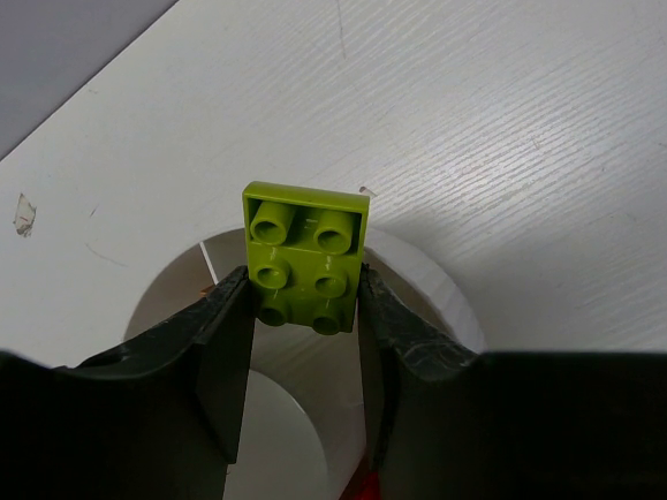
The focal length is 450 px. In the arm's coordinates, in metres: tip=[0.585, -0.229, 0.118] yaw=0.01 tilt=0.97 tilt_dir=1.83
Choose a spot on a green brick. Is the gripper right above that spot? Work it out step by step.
Green brick: pixel (304, 234)
Where the gripper would land: (306, 278)
Offset right in the image ≈ 0.008 m
Offset up in the image ≈ 0.015 m
Image right, in the arm's axes = (cos(yaw), sin(yaw)) = (cos(0.01), sin(0.01)) = (1.000, 0.010)
Image up, in the arm's axes = (-sin(yaw), cos(yaw)) = (-0.010, 1.000)
Move = offset right × image right + offset up × image up = 0.008 × (1.000, 0.010) + 0.015 × (-0.010, 1.000) = (0.008, 0.015) m
Goal = tip + move = (0.585, -0.229) + (0.008, 0.015) = (0.593, -0.214) m
Distance to move = √(0.008² + 0.015²) = 0.017 m
Lined up (within 0.02 m)? 0.017 < 0.02, so yes
